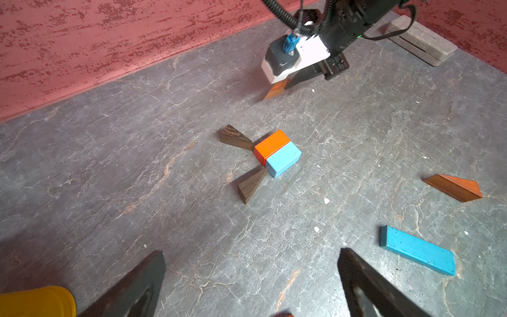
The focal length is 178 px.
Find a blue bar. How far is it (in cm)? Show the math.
Location: (416, 250)
Edges: (414, 261), (422, 240)
Apparent size = sqrt((422 - 414)^2 + (261 - 240)^2) = 22 px
Physical size ≈ 3.3 cm
Depth = focal length * physical size / apparent size = 178 * 3.3 / 22 = 26.7 cm
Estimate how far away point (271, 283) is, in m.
0.245
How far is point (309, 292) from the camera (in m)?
0.241
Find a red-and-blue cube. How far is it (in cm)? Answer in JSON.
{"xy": [276, 152], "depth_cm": 30.4}
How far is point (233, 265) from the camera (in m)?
0.254
